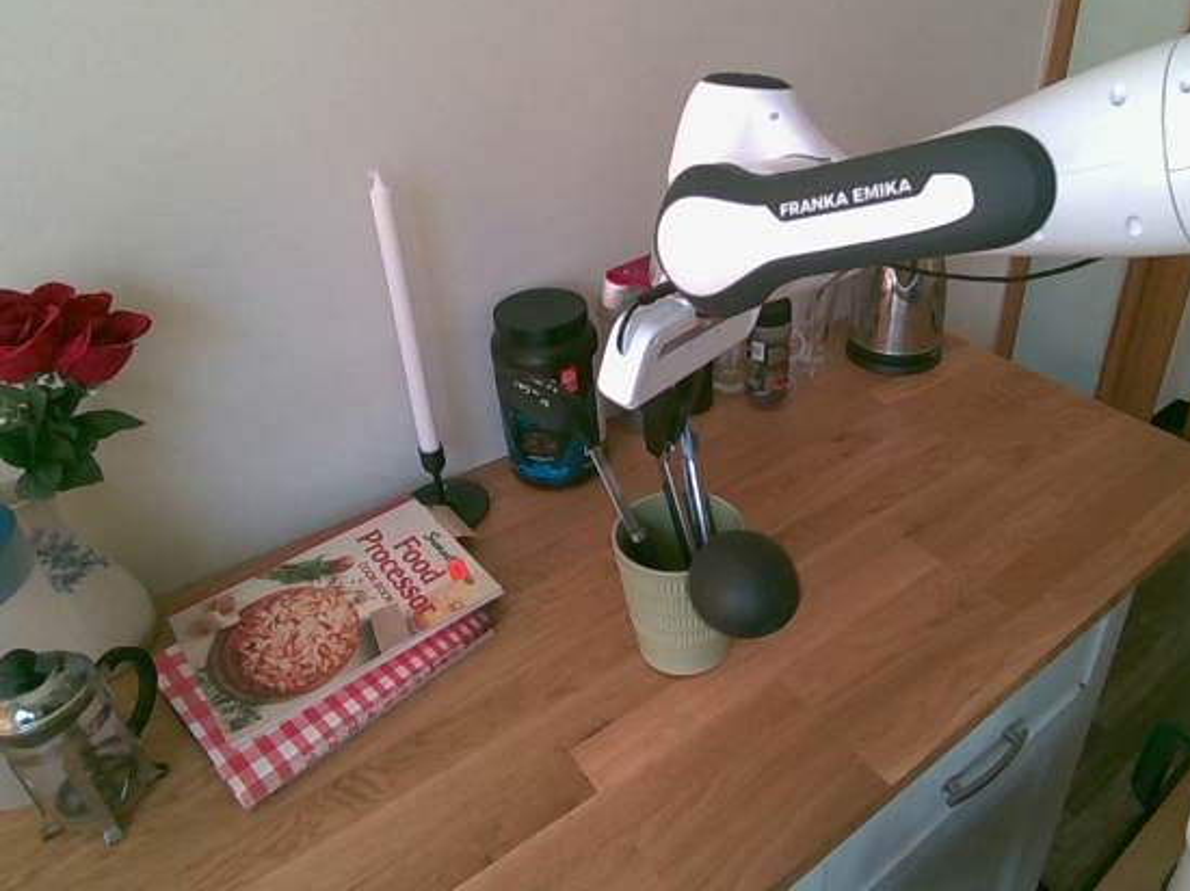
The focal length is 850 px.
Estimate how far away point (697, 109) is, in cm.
62.6
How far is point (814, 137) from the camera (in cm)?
61.2
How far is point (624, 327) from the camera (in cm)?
65.2
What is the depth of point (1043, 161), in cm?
42.7
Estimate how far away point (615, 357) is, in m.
0.674
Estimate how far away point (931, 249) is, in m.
0.463
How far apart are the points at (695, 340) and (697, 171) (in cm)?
20.6
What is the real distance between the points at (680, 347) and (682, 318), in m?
0.030
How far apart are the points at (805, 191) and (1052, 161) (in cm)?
13.2
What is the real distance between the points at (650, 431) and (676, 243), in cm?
28.6
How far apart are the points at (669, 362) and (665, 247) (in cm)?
16.5
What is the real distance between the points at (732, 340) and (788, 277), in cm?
27.8
